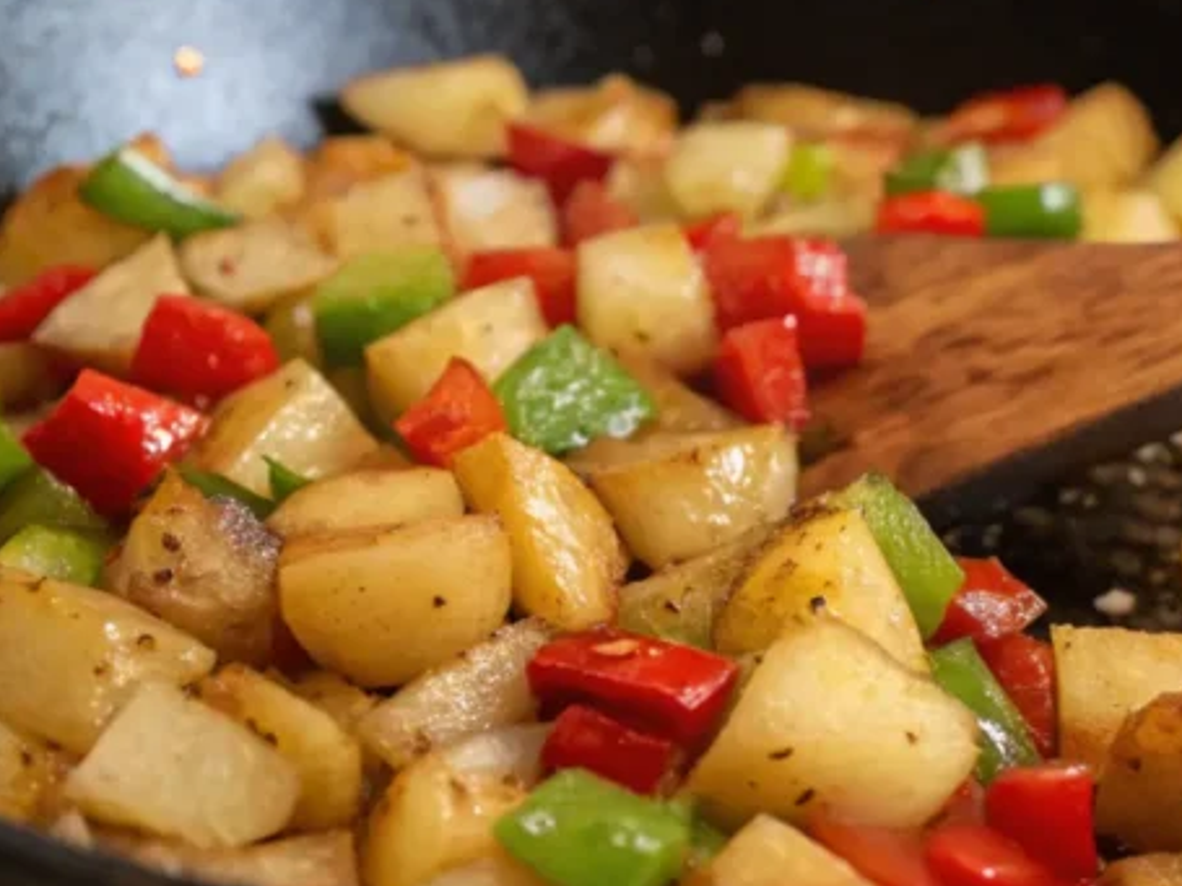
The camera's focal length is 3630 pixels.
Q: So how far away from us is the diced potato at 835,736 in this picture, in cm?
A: 37.4 centimeters
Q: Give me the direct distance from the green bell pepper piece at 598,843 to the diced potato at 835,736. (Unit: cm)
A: 3.3 centimeters
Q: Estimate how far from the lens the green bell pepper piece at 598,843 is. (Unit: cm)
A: 35.3 centimeters
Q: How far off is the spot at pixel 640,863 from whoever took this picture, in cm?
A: 35.1 centimeters
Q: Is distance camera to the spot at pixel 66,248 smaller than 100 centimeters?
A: Yep
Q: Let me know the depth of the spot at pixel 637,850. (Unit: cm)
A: 35.2 centimeters
